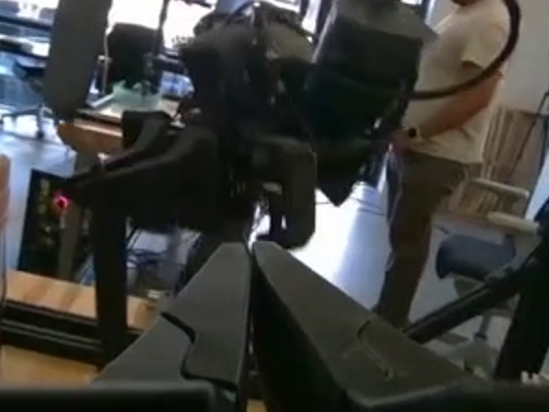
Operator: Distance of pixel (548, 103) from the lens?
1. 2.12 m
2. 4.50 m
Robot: 2. 4.50 m
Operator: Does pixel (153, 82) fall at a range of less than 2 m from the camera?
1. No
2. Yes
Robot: 1. No
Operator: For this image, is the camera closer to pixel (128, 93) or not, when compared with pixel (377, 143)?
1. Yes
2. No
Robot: 2. No
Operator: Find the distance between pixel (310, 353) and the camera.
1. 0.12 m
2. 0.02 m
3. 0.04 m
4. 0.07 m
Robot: 4. 0.07 m
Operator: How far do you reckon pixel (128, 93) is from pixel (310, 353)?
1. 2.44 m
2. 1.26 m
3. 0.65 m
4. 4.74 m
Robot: 1. 2.44 m
